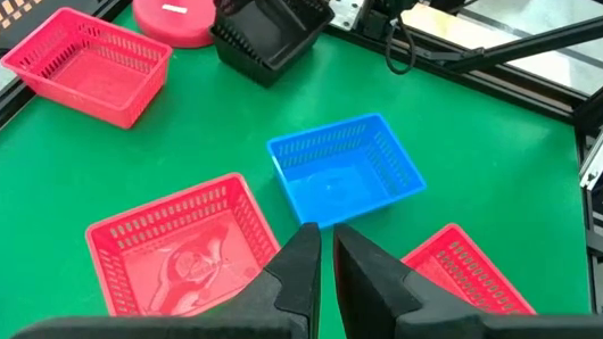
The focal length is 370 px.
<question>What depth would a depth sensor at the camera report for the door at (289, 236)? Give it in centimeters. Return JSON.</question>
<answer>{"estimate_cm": null}</answer>
<question>Can you measure the red basket at (182, 246) to pixel (599, 147)? Give it in centimeters. Return JSON.</question>
<answer>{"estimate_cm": 58.4}</answer>
